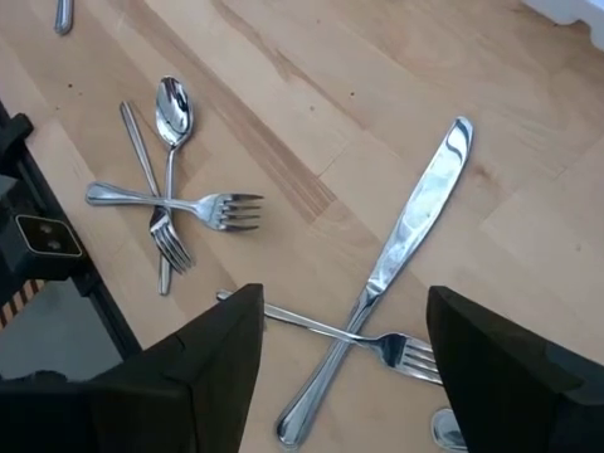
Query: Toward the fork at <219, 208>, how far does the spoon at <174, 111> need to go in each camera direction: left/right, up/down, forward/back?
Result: right: 1.6 inches / down: 3.1 inches / back: 0.9 inches
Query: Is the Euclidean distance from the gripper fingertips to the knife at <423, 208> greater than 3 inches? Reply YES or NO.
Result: YES
